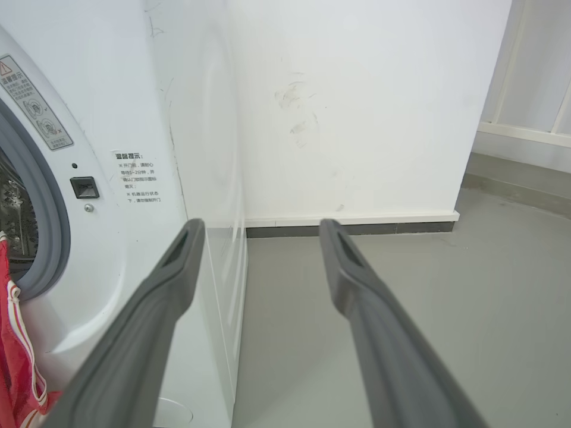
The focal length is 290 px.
Operator: What is the depth value of the spot at (40, 94)?
Robot: 22.1 cm
Operator: What's the distance from my viewpoint to the spot at (128, 211)?
Robot: 25.9 cm
Operator: Less than 44 cm between the lens and the spot at (136, 60)? True or false?
Robot: true
Operator: What's the camera depth reading for the spot at (304, 238)?
Robot: 101.4 cm
Operator: Distance from camera to the spot at (471, 186) minus distance to the spot at (555, 333): what is it?
Robot: 61.5 cm
Operator: please estimate depth for the spot at (207, 68)
Robot: 38.0 cm
